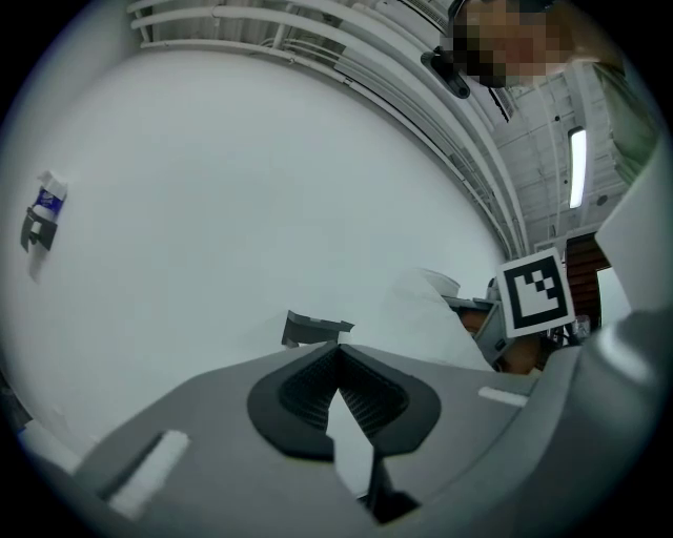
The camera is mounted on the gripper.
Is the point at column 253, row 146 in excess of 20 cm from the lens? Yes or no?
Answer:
yes
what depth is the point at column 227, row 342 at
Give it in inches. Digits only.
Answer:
12.6
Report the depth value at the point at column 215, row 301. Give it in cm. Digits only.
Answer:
32.7
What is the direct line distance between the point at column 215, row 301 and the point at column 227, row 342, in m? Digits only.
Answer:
0.105
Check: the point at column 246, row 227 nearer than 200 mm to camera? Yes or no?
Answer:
no
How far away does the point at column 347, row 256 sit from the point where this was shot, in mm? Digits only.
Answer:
524
